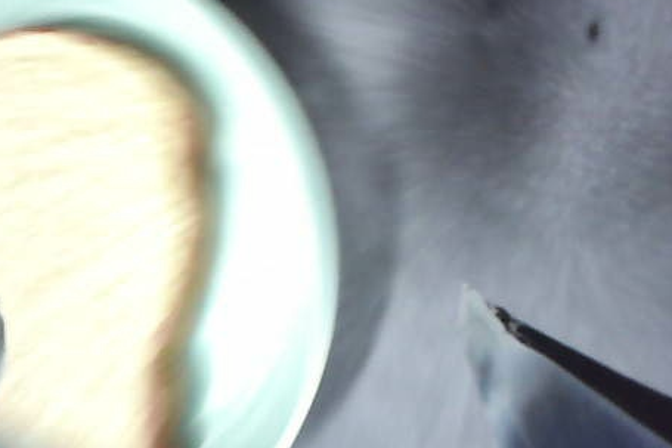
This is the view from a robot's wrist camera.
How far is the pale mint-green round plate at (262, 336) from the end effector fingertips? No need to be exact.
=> approx. 0.08 metres
